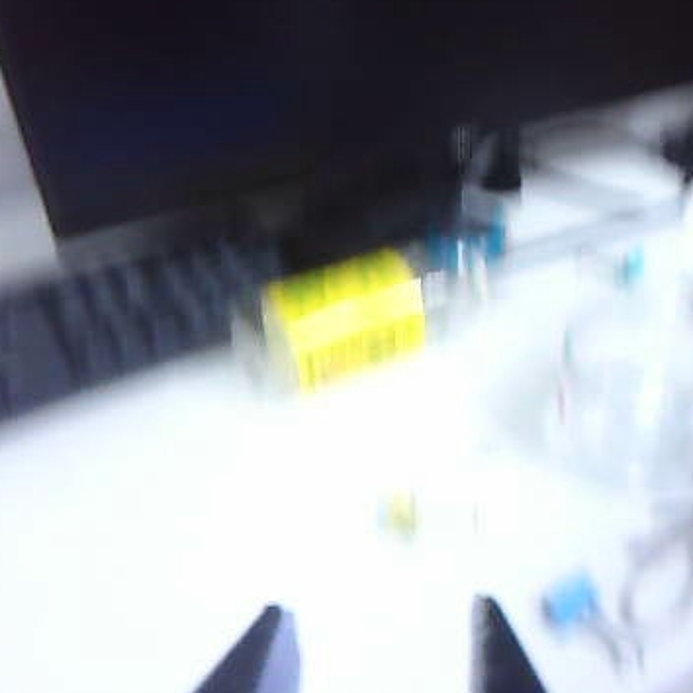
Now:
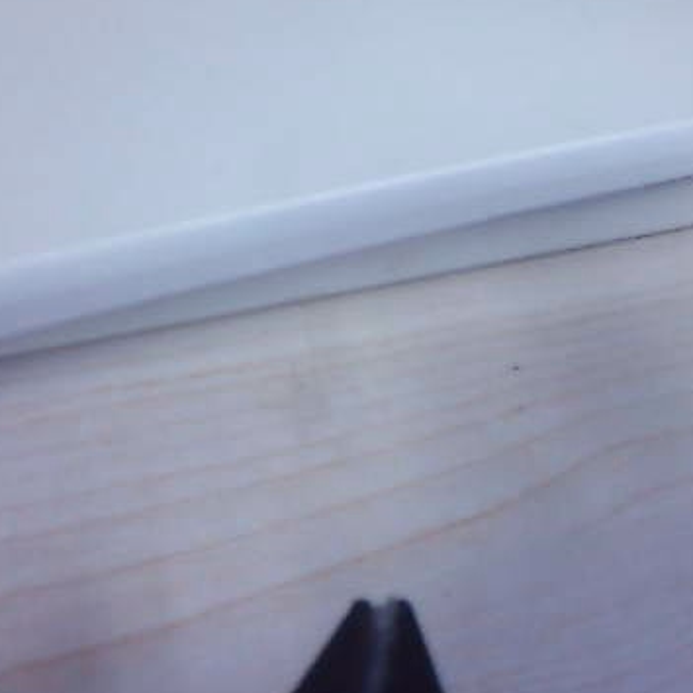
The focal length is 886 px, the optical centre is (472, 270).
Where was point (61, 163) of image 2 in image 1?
out of view
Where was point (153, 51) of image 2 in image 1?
out of view
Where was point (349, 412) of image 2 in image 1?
out of view
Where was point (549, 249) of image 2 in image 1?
out of view
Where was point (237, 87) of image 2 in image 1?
out of view
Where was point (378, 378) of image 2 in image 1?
out of view
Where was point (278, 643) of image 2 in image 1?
out of view
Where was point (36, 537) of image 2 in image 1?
out of view
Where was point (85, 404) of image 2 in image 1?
out of view
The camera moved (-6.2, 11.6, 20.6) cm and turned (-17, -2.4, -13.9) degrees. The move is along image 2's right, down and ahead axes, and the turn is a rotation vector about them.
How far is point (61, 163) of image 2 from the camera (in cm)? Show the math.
Same point in image 1: out of view, so can't triangulate
Depth by eye ≈ 15.2 cm
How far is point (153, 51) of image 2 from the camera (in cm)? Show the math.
Same point in image 1: out of view, so can't triangulate
Depth by eye ≈ 17.2 cm
